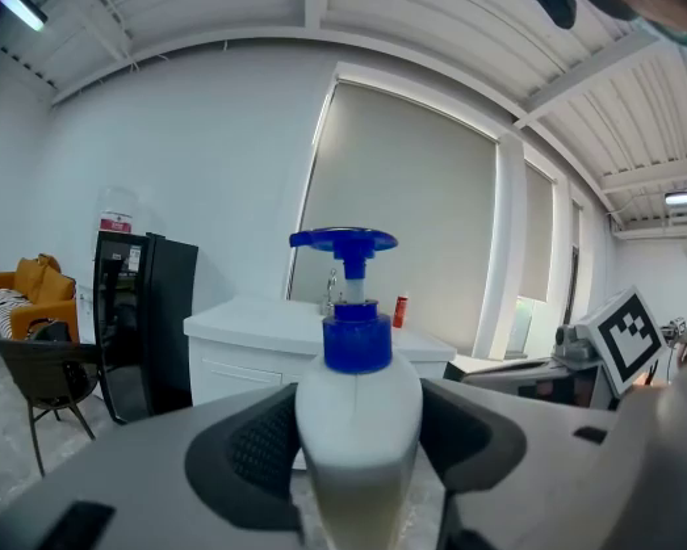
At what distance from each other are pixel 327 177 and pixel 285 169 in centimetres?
30.8

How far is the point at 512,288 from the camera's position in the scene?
1.295m

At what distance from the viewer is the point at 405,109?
4.350 ft

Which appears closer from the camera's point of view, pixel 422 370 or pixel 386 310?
pixel 422 370

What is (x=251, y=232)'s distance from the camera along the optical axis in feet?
3.426

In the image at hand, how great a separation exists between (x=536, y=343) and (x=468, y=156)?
7.016ft

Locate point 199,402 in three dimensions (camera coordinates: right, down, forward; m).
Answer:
(-0.549, 0.466, 0.575)

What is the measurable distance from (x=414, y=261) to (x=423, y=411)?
1.359 metres

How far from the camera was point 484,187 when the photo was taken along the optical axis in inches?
56.79

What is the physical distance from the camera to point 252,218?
3.425ft

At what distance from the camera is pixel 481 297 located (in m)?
1.457

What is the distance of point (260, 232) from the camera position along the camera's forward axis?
3.447ft

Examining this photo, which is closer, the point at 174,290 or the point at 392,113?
the point at 174,290

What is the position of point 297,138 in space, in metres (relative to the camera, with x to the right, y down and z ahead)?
(-0.287, -0.826, 1.066)

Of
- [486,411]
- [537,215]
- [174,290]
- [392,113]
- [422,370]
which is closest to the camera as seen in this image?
[486,411]

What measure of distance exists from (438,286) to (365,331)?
4.836 ft

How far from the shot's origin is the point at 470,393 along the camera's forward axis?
0.237 feet

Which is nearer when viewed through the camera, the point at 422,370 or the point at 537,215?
the point at 422,370

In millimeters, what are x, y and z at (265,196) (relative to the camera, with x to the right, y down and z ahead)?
(-438, -444, 1051)

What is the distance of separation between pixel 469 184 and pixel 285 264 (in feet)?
5.229

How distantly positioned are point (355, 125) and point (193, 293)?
155.3 cm

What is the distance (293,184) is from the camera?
3.511ft

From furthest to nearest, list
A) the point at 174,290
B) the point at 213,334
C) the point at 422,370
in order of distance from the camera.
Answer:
the point at 174,290, the point at 422,370, the point at 213,334
